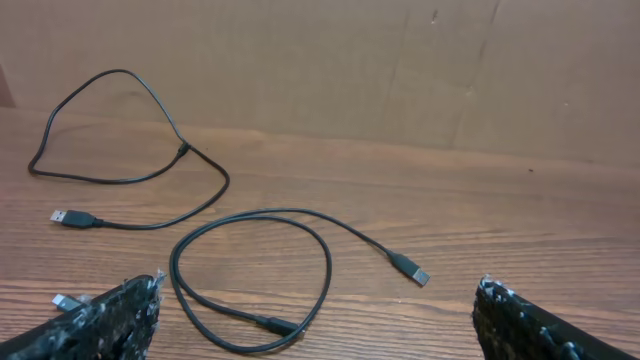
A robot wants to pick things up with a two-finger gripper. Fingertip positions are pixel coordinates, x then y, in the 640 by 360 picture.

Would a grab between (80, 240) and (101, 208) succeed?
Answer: Yes

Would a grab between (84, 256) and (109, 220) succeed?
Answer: No

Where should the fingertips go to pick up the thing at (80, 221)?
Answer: [[63, 239], [87, 208]]

